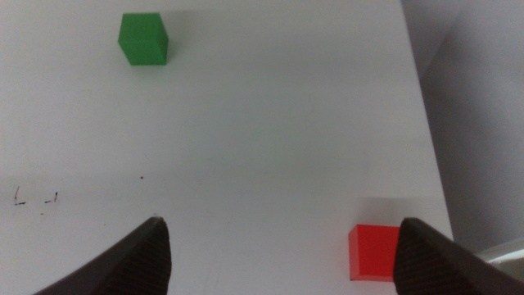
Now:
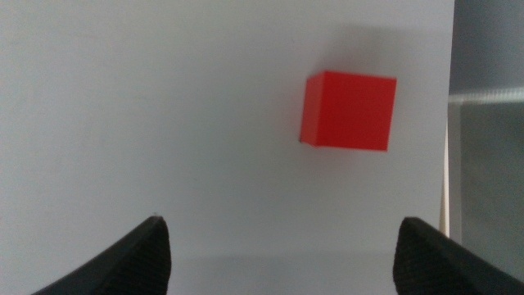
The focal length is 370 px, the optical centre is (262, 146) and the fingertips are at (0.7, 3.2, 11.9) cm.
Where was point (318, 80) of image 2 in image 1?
[354, 232]
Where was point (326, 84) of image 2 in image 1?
[359, 233]
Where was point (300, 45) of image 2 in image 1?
[340, 212]
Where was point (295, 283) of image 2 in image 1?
out of view
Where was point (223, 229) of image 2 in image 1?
out of view
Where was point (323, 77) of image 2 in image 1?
[357, 228]
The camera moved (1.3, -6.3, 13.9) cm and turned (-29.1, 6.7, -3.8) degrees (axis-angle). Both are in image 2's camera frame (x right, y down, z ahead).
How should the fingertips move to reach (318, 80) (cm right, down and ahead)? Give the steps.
Match in image 1: (354, 232)
Lens distortion: small
Corrected for the turn = (354, 232) rotated by (29.1, -6.7, 3.8) degrees = (310, 44)
Shift in y = 44 − 80 = -36 px
Pixels from centre = 44 − 146 = -102 px
Depth = (focal length × move down − pixels from centre × move ahead) ÷ shift = (370 × (-6.3) − (-102) × 13.9) ÷ (-36) = (-2331 − (-1417.8)) ÷ (-36) = -913.2 ÷ (-36) = 25.4 cm
Right of the camera = (x − centre x) × depth ÷ focal length = (318 − 262) × 25.4 ÷ 370 = 3.8 cm
Down from the camera = (y − centre y) × depth ÷ focal length = (80 − 146) × 25.4 ÷ 370 = -4.5 cm
Offset = (right, down, depth) − fingertips = (3.8, -4.5, 25.4) − (0.7, 3.2, 11.9) = (3.1, -7.7, 13.5) cm
Would closing now pinch that exact spot? no
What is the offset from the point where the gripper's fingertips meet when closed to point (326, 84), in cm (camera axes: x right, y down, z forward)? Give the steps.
Match in image 1: (359, 233)
Lens distortion: small
Corrected for the turn = (359, 233) rotated by (29.1, -6.7, 3.8) degrees = (314, 46)
Shift in y = 46 − 84 = -38 px
Pixels from centre = 46 − 146 = -100 px
Depth = (focal length × move down − pixels from centre × move ahead) ÷ shift = (370 × (-6.3) − (-100) × 13.9) ÷ (-38) = (-2331 − (-1390)) ÷ (-38) = -941 ÷ (-38) = 24.8 cm
Right of the camera = (x − centre x) × depth ÷ focal length = (326 − 262) × 24.8 ÷ 370 = 4.3 cm
Down from the camera = (y − centre y) × depth ÷ focal length = (84 − 146) × 24.8 ÷ 370 = -4.2 cm
Offset = (right, down, depth) − fingertips = (4.3, -4.2, 24.8) − (0.7, 3.2, 11.9) = (3.6, -7.4, 12.9) cm
Would closing now pinch that exact spot? no
